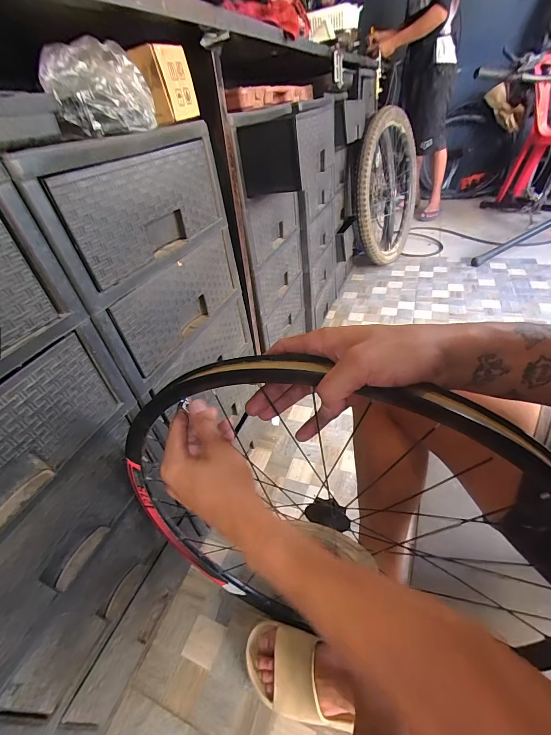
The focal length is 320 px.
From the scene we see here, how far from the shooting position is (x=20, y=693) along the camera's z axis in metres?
0.384

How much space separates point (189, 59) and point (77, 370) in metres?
0.483

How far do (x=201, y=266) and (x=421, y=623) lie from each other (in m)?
0.566

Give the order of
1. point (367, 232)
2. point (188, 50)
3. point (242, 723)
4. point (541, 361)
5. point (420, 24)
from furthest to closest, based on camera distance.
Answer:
point (420, 24), point (367, 232), point (242, 723), point (188, 50), point (541, 361)

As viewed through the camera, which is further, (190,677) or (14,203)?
(190,677)

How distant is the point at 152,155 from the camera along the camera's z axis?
0.439 metres

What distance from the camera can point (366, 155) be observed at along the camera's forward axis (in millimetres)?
1378

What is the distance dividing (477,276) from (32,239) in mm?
1808

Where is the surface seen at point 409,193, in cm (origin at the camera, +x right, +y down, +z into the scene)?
(78.4, -101.6, 186.1)

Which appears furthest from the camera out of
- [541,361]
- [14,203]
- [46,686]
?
[46,686]

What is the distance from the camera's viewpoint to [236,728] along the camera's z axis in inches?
20.42

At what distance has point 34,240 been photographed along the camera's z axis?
319mm

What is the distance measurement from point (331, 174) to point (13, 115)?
1169mm

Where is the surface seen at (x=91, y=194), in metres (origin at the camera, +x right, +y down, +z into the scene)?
(-0.212, -0.200, 0.368)

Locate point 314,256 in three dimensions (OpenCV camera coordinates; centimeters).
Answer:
(14.8, -41.3, 119.0)

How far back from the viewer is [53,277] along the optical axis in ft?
1.125

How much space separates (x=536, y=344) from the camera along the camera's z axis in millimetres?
244

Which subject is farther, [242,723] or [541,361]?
[242,723]

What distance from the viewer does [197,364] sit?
619mm

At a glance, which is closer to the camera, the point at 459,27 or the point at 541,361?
the point at 541,361

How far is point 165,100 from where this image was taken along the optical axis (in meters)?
0.443

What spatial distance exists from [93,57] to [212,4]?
204 millimetres

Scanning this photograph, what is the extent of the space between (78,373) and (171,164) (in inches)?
13.00
